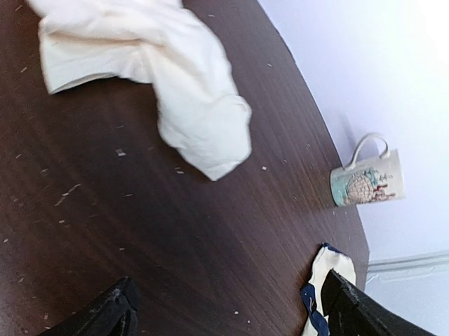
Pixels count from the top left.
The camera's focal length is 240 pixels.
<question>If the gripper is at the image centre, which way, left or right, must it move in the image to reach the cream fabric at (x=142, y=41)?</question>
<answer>left</answer>
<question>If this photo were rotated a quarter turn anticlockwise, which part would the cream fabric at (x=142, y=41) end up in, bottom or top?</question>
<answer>bottom</answer>
